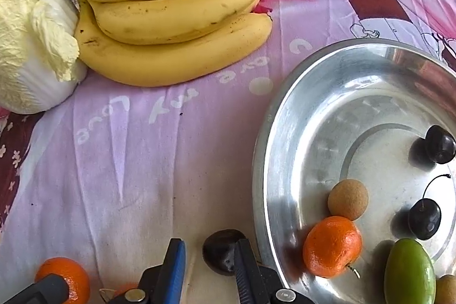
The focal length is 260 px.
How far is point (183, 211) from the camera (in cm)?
17.3
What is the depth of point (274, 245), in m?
0.131
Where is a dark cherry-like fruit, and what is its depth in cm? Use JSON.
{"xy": [219, 245], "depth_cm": 14.6}
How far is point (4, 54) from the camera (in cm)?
12.3
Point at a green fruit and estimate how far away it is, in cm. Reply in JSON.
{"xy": [410, 275], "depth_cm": 11.0}
